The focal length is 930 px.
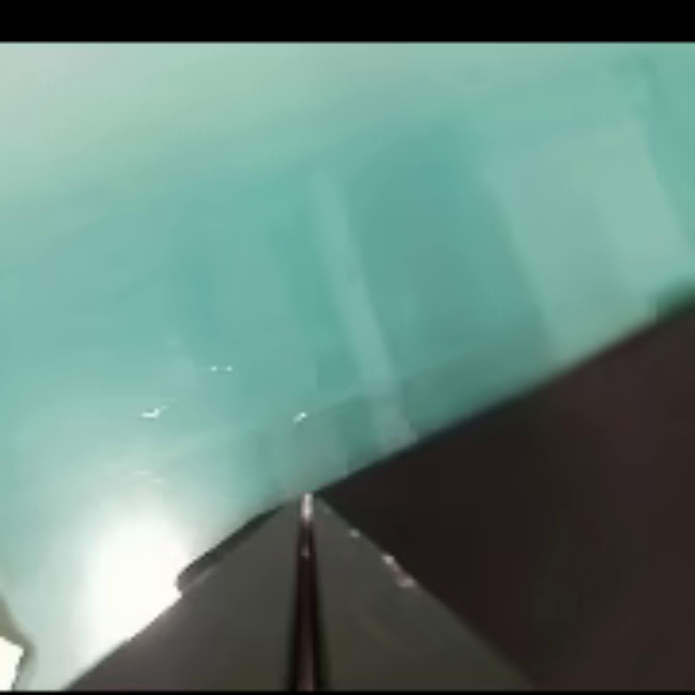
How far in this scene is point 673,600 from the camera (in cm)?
45.1

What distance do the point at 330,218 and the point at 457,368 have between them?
11.0cm

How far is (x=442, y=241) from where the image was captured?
515 mm

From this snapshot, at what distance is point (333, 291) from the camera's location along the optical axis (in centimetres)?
50.5

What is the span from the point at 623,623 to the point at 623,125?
10.90 inches

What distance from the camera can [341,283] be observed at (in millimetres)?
506

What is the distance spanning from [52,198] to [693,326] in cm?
35.5

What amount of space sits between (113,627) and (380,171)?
0.282 metres

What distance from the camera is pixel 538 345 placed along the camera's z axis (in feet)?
1.637

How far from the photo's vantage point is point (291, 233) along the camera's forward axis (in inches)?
20.21

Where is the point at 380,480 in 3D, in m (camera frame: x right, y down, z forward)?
(0.017, 0.067, 0.467)

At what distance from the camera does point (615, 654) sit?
438 millimetres

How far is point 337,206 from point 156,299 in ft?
0.369

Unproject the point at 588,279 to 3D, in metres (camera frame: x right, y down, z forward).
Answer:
(0.131, -0.037, 0.511)

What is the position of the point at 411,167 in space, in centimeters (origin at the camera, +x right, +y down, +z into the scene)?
(3.6, -10.1, 52.7)

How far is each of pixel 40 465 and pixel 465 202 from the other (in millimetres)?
269

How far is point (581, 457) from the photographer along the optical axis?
47.3 centimetres

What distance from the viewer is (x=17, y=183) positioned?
20.30 inches
